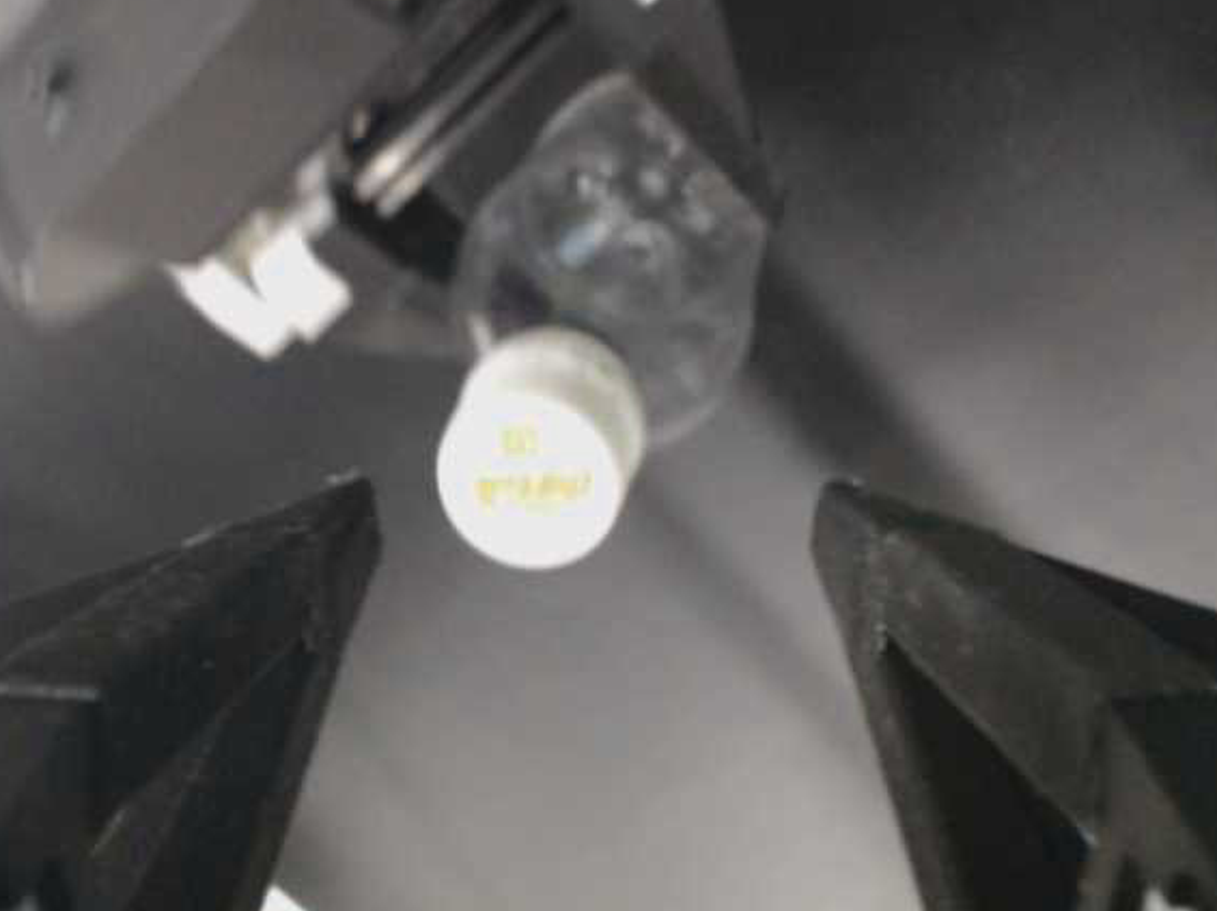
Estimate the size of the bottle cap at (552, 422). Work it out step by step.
True size ≈ 4.2 cm
Opposite edges: (494, 561), (589, 337)
Apparent size = sqrt((589 - 494)^2 + (561 - 337)^2) = 243 px
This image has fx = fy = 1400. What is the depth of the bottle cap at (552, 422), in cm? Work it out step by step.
Depth = focal length * true size / apparent size = 1400 * 4.2 / 243 = 24.2 cm
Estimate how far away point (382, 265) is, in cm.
31.5
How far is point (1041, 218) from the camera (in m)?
0.39
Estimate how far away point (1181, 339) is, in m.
0.40
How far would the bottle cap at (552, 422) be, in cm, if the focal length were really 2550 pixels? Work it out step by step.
Depth = focal length * true size / apparent size = 2550 * 4.2 / 243 = 44.1 cm
